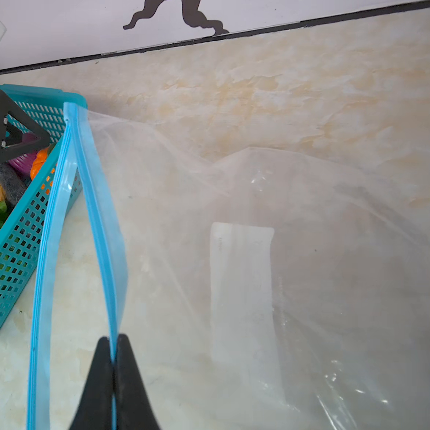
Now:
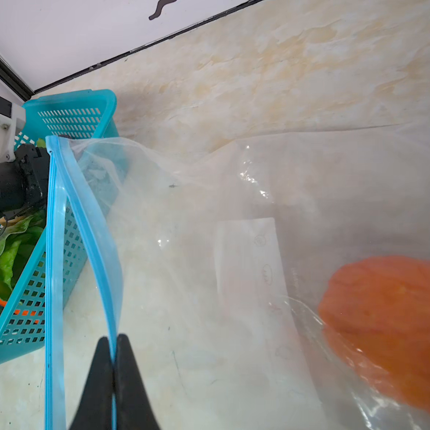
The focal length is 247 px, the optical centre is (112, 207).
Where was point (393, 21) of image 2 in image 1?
[318, 87]
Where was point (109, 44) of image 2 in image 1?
[82, 43]
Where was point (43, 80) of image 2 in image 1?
[6, 62]
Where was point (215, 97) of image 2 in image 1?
[177, 119]
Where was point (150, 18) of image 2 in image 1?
[124, 28]
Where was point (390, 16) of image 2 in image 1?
[316, 82]
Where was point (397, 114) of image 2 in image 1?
[313, 163]
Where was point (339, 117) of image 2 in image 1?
[273, 158]
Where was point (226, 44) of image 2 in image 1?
[191, 71]
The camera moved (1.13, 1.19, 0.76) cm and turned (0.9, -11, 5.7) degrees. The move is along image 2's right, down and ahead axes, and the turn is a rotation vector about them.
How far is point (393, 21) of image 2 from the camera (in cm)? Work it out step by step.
In image 1: (318, 87)
Lens distortion: small, but non-square pixels can throw off triangulation
Depth ≈ 24.9 cm
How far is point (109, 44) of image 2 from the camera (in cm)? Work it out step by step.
In image 1: (82, 43)
Lens distortion: small, but non-square pixels can throw off triangulation
Depth ≈ 55.7 cm
